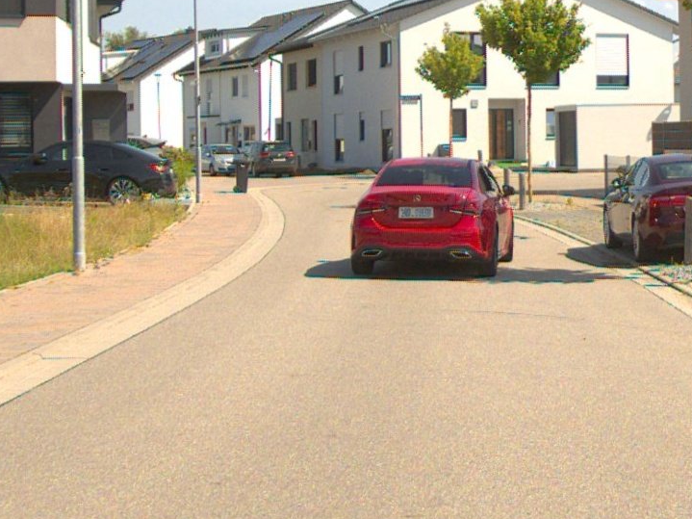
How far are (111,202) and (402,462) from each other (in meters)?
23.4

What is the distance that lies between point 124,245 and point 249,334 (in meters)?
10.8

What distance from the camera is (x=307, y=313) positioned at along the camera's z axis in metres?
14.9

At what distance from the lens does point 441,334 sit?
519 inches

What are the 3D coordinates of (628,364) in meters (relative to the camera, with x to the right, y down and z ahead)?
(2.09, 0.74, 11.42)

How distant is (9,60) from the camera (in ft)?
120

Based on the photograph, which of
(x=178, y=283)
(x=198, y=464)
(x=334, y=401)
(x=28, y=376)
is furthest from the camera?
(x=178, y=283)

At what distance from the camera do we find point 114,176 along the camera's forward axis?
35048 mm

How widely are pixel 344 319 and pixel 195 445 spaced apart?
6.19 metres

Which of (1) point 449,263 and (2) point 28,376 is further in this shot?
(1) point 449,263

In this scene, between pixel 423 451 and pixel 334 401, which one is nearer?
pixel 423 451

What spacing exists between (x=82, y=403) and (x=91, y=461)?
1889 millimetres

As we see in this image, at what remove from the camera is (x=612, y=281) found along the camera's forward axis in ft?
61.9

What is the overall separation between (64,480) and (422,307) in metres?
8.24

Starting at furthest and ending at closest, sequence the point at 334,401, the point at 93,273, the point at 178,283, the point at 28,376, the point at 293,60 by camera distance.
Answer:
the point at 293,60, the point at 93,273, the point at 178,283, the point at 28,376, the point at 334,401

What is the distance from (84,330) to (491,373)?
3861 millimetres

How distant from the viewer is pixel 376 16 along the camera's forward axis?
74.5 m

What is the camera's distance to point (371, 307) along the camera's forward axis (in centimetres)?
1537

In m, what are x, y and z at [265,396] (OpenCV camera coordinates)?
(-0.49, 0.81, 9.87)

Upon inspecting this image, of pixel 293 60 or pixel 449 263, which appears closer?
pixel 449 263

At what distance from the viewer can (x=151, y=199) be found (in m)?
30.8

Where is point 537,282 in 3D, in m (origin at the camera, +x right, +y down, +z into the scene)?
(2.28, 0.27, 18.50)

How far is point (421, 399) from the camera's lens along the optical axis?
9.75 m
